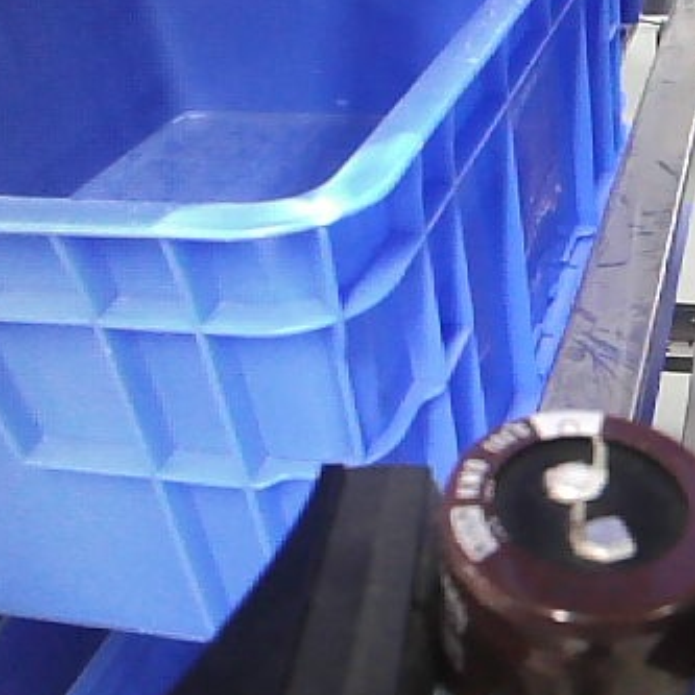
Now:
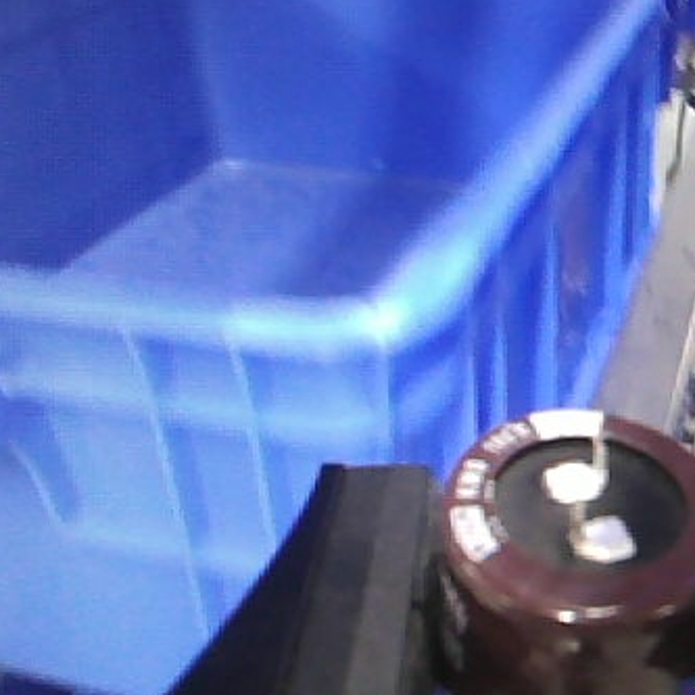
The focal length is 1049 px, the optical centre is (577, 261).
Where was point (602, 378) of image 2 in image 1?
[580, 291]
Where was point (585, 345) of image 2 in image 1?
[561, 261]
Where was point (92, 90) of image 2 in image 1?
[39, 44]
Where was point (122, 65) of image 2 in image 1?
[67, 17]
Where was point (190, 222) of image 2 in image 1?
[156, 174]
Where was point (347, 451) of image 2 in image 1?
[304, 356]
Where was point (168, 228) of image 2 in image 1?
[133, 182]
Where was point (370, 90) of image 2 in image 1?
[327, 26]
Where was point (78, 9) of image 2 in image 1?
out of view
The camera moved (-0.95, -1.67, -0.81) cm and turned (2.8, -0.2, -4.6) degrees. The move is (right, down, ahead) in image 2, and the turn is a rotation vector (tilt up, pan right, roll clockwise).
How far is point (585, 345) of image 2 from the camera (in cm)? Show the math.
Same point in image 1: (561, 261)
Lens distortion: small
Without the rotation = (561, 261) rotated by (-2.8, 0.2, 4.6) degrees = (563, 311)
Parallax in y = 311 − 345 = -34 px
Pixels from centre = 311 − 261 = 50 px
Depth = (focal length × move down − pixels from centre × move ahead) / parallax = (1049 × (-1.67) − 50 × (-0.81)) / (-34) = (-1751.83 − (-40.5)) / (-34) = -1711.33 / (-34) = 50.3 cm
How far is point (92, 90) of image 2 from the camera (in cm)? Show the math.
Same point in image 1: (39, 44)
Lens distortion: too large to triangulate
Depth ≈ 55.3 cm
